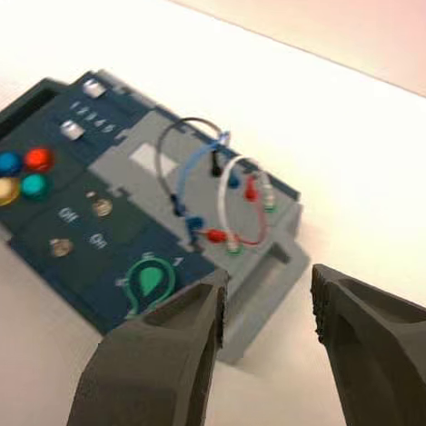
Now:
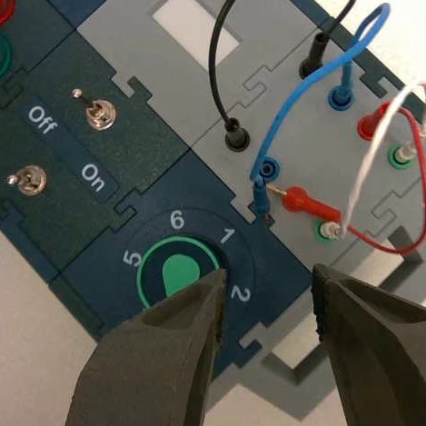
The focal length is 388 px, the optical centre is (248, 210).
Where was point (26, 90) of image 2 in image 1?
[59, 201]
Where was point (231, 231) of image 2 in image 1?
[180, 258]
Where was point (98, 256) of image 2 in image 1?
[102, 284]
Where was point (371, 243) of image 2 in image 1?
[259, 252]
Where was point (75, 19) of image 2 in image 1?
[87, 163]
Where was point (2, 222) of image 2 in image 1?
[43, 274]
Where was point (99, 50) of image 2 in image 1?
[101, 176]
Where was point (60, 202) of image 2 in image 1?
[79, 257]
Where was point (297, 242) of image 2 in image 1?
[218, 258]
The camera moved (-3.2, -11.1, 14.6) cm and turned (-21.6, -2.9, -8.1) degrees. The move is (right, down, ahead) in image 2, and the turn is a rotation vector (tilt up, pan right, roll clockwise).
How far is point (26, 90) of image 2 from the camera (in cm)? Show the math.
Same point in image 1: (59, 201)
Lens distortion: small
Without the rotation = (59, 201) rotated by (21.6, 2.9, 8.1) degrees = (80, 20)
Shift in y = 20 - 90 = -70 px
Pixels from centre = 20 - 210 = -190 px
Depth = (focal length · move down - pixels from centre · move ahead) / shift = (388 · (-11.1) - (-190) · 14.6) / (-70) = (-4306.8 - (-2774)) / (-70) = -1532.8 / (-70) = 21.9 cm
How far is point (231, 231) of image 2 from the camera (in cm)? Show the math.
Same point in image 1: (180, 258)
Lens distortion: small
Without the rotation = (180, 258) rotated by (21.6, 2.9, 8.1) degrees = (203, 101)
Shift in y = 101 - 231 = -130 px
Pixels from centre = 101 - 210 = -109 px
Depth = (focal length · move down - pixels from centre · move ahead) / shift = (388 · (-11.1) - (-109) · 14.6) / (-130) = (-4306.8 - (-1591.4)) / (-130) = -2715.4 / (-130) = 20.9 cm
